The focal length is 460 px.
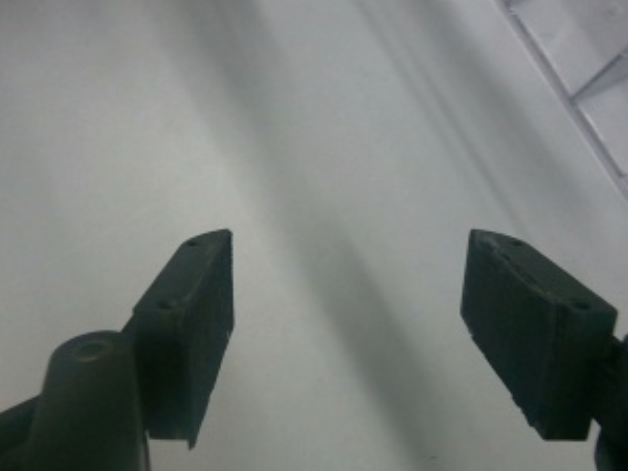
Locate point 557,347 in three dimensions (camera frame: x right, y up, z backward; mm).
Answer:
(37, -17, -70)

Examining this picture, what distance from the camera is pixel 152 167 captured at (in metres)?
0.17

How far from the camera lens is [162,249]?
167 mm

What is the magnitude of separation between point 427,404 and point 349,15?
14.1 centimetres

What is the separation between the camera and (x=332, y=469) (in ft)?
0.49

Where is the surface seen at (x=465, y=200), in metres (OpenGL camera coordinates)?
(0.052, 0.012, -0.157)

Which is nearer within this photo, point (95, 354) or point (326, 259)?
point (95, 354)

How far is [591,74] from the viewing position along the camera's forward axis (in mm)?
157

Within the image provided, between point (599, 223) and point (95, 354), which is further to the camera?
point (599, 223)

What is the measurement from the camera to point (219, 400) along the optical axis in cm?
15.8

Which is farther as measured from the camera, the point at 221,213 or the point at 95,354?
the point at 221,213

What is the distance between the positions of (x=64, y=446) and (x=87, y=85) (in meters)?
0.17

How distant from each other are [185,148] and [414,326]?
105 millimetres

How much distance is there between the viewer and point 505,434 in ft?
0.48

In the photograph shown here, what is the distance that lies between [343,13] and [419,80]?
0.128 feet

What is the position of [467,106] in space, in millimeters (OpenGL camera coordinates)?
(54, 45, -161)

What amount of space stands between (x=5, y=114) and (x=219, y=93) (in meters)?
0.09

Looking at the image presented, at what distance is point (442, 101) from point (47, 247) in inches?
6.16

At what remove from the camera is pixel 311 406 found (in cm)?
15.4

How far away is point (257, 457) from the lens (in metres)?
0.15

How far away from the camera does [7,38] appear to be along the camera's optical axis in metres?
0.19
